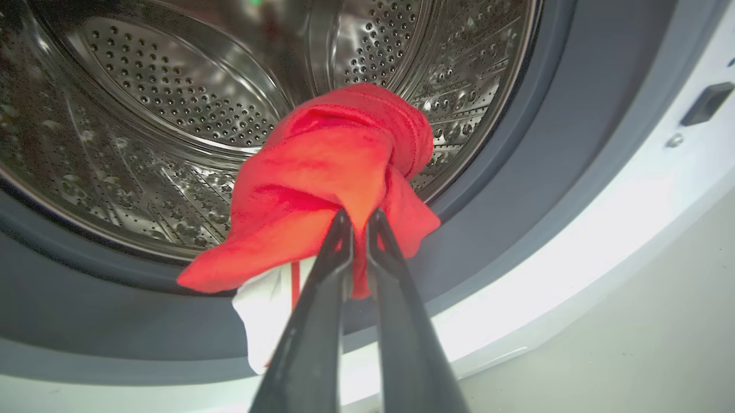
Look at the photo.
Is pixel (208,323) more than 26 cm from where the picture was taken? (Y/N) N
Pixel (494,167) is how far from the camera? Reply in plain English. 23.6 cm.
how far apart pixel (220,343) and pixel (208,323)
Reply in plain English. Looks like 1.5 cm.
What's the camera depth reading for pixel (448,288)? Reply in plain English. Roughly 21.2 cm from the viewpoint.
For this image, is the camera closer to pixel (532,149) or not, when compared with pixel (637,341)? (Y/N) Y
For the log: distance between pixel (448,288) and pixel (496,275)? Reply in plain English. Best guess: 3.5 cm.
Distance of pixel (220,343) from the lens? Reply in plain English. The depth is 18.5 cm.
